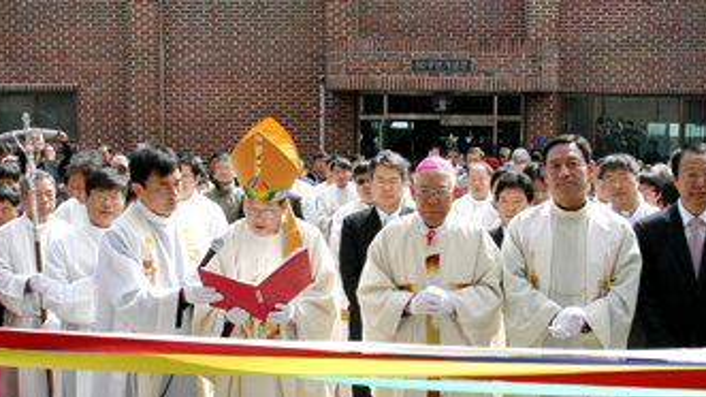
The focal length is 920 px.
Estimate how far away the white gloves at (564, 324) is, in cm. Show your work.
Endpoints: (550, 323), (585, 323)
Real size ≈ 16.1 cm
Apparent size = 585 - 550 = 35 px
Depth = focal length × real size / apparent size = 920 × 16.1 / 35 = 423.2 cm
